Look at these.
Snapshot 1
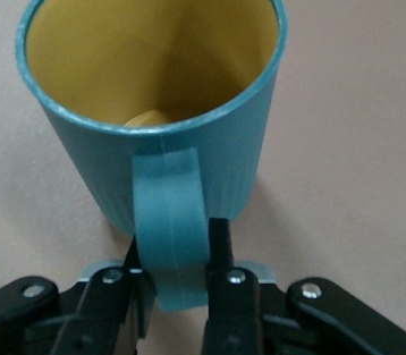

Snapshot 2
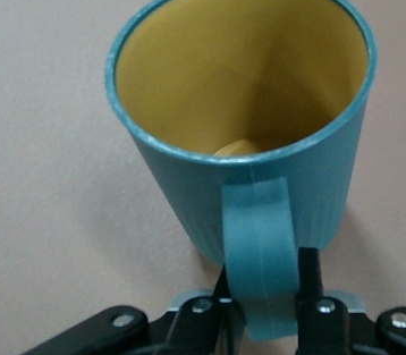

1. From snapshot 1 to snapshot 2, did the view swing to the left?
Yes
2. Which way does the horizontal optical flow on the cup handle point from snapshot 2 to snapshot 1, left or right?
Left
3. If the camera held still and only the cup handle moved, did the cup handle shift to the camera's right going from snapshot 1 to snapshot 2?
Yes
